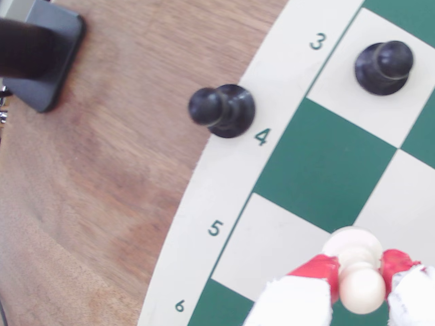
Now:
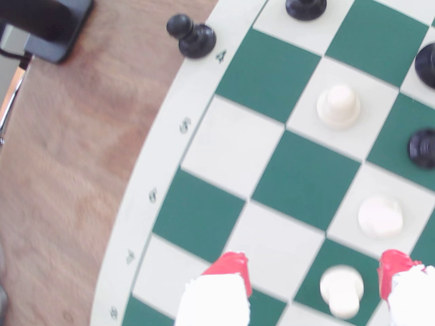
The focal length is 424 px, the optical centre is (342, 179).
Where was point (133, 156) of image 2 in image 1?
[151, 254]
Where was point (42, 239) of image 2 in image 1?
[52, 316]
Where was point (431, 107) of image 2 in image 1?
out of view
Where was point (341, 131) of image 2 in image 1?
[411, 250]
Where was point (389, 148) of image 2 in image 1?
out of view
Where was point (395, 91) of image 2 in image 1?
out of view
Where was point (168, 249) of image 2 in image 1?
out of view
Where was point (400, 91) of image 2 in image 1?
out of view
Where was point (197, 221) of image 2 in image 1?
out of view
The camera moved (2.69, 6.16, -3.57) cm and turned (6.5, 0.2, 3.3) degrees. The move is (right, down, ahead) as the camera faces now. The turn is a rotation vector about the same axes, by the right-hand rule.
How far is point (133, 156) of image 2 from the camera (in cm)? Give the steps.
Same point in image 1: (151, 254)
Lens distortion: too large to triangulate
Depth by eye ~ 17.8 cm
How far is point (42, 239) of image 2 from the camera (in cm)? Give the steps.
Same point in image 1: (52, 316)
Lens distortion: too large to triangulate
Depth by eye ~ 17.7 cm
